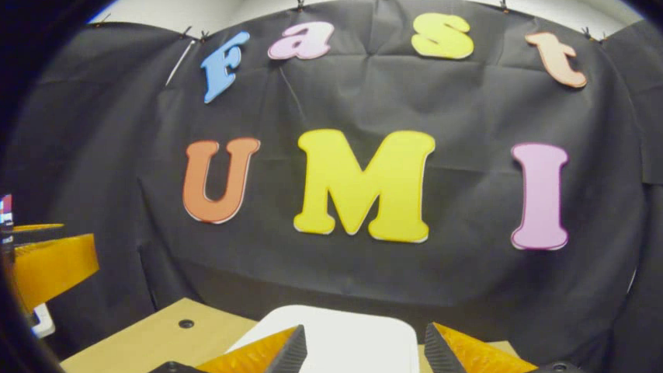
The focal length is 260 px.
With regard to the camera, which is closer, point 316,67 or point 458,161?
point 458,161

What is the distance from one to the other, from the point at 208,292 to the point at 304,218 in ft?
1.593

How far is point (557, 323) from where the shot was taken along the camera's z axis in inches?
14.83

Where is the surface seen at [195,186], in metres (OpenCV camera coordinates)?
(-0.471, -0.016, 0.760)

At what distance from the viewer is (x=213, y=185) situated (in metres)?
0.740

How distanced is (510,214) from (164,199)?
1121 millimetres

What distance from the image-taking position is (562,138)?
0.435 metres

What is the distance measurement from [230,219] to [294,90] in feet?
1.576

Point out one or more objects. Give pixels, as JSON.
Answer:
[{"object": "wooden desktop", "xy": [155, 342]}]

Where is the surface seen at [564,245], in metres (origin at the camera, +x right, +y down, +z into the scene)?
(0.578, 0.141, 0.396)

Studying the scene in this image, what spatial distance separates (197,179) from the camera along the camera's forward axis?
762mm

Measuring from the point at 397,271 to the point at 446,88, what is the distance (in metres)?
0.584

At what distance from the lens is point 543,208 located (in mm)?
436

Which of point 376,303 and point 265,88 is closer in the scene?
point 376,303

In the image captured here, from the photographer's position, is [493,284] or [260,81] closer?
[493,284]

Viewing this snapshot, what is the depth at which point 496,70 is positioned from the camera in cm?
53.9

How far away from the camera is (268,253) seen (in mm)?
656

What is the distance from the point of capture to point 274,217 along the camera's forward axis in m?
0.667
